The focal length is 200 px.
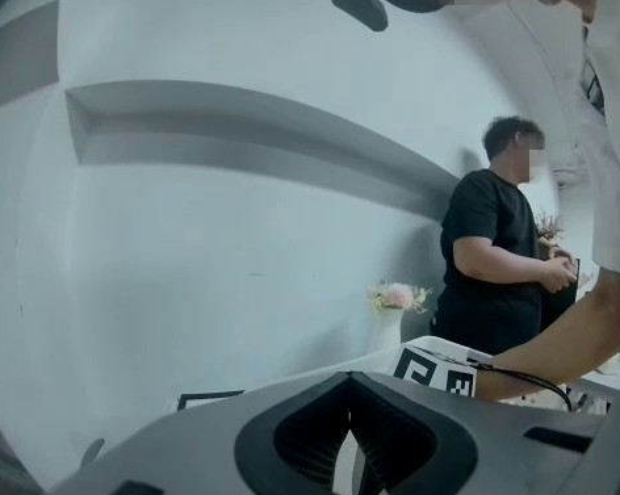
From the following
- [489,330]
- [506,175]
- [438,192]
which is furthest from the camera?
[438,192]

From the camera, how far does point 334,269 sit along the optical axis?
674 millimetres

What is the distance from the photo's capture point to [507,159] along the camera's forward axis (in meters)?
0.51

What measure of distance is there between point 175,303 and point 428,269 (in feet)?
3.25

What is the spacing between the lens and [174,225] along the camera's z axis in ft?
1.75

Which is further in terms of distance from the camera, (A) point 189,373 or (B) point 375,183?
(B) point 375,183

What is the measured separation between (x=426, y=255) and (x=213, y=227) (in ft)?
2.77

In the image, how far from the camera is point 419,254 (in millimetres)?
796

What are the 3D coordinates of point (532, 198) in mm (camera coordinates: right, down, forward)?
(2006, -542, 1134)

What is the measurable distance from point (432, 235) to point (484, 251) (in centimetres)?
41.5

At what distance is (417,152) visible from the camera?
0.58 metres

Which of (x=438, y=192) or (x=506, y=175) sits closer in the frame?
(x=506, y=175)

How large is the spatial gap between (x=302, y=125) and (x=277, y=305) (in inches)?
21.78

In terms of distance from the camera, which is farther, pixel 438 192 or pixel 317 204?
pixel 438 192

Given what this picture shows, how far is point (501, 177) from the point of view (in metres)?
0.52

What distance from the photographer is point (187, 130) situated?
1.754 feet

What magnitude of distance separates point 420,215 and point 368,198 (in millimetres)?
290

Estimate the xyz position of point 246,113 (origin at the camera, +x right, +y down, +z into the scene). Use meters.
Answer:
(-0.193, -0.382, 0.528)

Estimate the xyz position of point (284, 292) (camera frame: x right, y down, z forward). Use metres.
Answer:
(-0.083, 0.139, 0.623)

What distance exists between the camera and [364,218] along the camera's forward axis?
70.8cm

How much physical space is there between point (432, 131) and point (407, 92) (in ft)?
0.56

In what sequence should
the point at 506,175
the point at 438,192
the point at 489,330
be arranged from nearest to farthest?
the point at 489,330
the point at 506,175
the point at 438,192

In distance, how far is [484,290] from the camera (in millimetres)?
453
